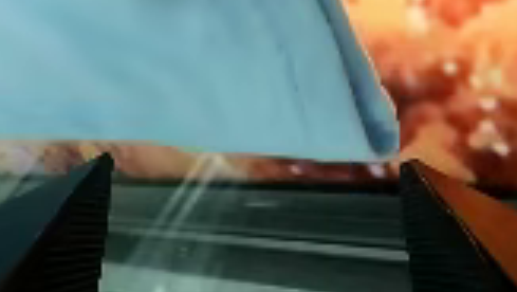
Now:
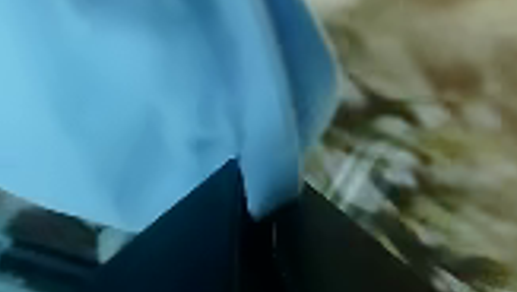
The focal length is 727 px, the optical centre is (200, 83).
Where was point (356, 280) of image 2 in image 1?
on the gripper
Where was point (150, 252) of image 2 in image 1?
on the gripper
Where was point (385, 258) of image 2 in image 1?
on the gripper
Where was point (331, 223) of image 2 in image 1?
on the gripper
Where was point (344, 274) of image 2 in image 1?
on the gripper
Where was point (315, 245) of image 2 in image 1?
on the gripper
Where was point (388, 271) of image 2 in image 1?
on the gripper
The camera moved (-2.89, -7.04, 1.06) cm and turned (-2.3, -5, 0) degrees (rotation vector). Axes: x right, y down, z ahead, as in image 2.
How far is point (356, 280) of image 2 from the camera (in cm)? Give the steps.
In image 1: it moves with the camera, so can't triangulate
Estimated depth ≈ 10.3 cm
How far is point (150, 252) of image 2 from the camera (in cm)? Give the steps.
In image 1: it moves with the camera, so can't triangulate
Estimated depth ≈ 11.3 cm
